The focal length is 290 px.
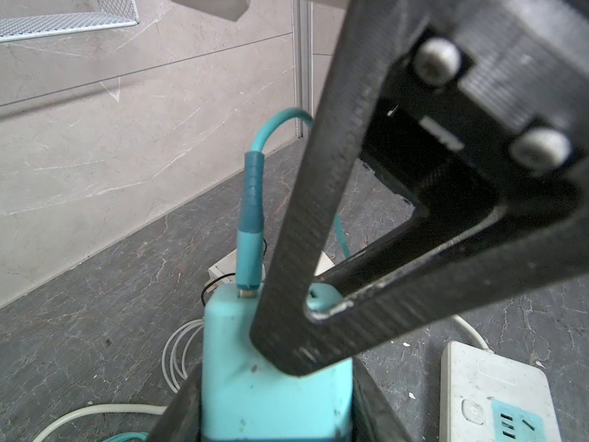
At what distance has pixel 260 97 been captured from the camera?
661mm

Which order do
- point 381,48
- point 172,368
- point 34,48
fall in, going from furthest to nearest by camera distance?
1. point 34,48
2. point 172,368
3. point 381,48

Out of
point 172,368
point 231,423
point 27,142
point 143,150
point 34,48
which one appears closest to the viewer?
point 231,423

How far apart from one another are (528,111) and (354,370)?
0.076m

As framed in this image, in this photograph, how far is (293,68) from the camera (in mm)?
712

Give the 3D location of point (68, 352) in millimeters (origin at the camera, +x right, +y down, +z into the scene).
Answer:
(-271, 146, 326)

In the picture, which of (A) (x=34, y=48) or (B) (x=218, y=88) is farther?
(B) (x=218, y=88)

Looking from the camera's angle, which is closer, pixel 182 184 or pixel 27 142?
pixel 27 142

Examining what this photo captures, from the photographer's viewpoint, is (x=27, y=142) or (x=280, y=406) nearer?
(x=280, y=406)

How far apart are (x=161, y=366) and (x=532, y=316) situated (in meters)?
0.428

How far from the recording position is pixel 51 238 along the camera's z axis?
1.389 feet

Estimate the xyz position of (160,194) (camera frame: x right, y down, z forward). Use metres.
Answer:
(-0.263, -0.049, 0.540)

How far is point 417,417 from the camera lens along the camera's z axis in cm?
27.2

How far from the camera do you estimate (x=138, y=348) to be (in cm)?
32.8

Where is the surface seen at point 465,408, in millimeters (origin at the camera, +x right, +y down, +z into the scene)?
(142, 146, 248)

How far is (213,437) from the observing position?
7.2cm

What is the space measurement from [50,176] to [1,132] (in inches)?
2.87

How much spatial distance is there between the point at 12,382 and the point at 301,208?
433mm

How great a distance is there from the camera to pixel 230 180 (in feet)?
2.010

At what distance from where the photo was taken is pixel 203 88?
21.34 inches

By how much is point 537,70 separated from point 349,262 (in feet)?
0.233

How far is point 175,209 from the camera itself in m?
0.537

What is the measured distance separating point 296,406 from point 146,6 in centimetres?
55.0
